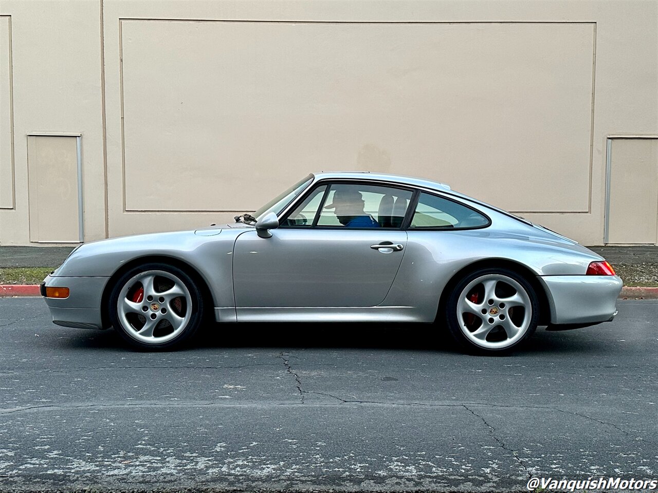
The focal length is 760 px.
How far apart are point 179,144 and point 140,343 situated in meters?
9.14

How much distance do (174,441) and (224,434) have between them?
263mm

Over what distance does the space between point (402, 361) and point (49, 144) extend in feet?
35.9

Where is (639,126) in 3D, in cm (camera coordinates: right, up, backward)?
(592, 230, -1455)

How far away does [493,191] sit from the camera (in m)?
14.6

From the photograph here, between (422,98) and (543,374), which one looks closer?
(543,374)

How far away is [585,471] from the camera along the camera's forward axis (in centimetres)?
349

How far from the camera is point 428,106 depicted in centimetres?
1449

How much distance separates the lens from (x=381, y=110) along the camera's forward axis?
14508 millimetres

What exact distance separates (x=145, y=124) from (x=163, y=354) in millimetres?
9429

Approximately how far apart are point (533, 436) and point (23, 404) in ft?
9.60

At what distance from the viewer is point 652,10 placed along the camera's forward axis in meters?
14.3

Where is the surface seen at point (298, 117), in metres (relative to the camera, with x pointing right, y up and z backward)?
(-0.57, 2.46, -14.52)

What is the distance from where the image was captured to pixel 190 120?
14469 mm

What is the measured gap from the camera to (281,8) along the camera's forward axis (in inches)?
564

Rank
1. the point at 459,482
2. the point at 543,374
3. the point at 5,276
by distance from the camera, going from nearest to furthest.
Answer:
the point at 459,482 → the point at 543,374 → the point at 5,276

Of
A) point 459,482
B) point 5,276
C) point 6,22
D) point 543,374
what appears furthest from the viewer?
point 6,22

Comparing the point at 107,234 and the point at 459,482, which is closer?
the point at 459,482

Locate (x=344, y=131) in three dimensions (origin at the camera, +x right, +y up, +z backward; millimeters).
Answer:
(299, 2194, -14562)

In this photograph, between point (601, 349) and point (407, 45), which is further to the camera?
point (407, 45)

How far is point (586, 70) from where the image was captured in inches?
568

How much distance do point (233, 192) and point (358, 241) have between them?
9.01 metres

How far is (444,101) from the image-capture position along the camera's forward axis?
1448cm
